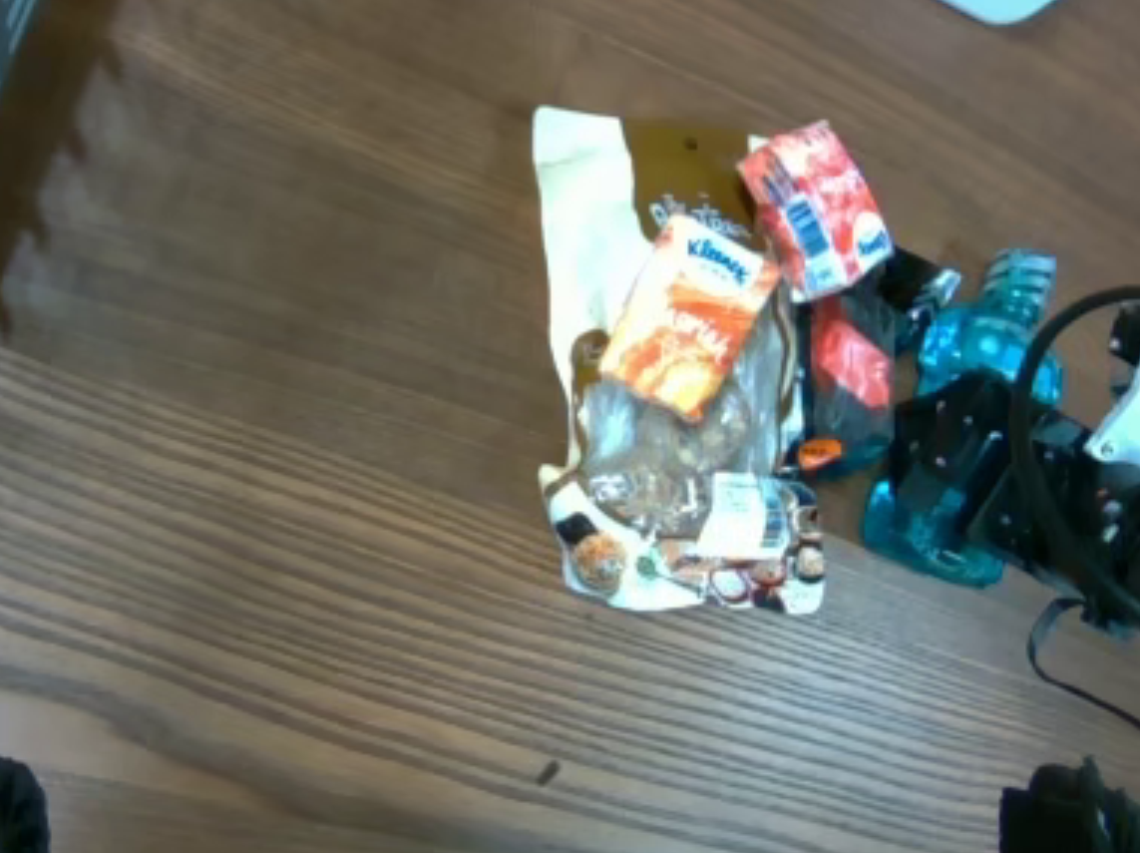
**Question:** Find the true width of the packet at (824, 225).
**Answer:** 5 cm.

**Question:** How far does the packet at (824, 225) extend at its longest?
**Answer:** 7 cm.

